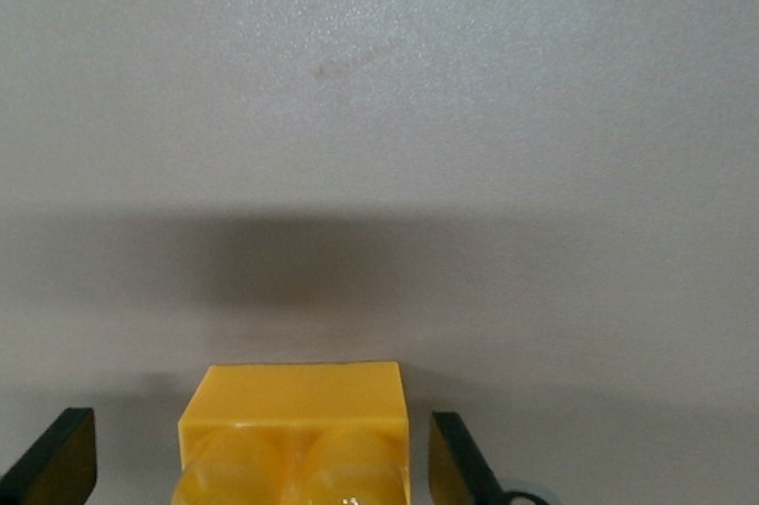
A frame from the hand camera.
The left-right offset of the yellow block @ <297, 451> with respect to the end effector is 1 centimeter right.
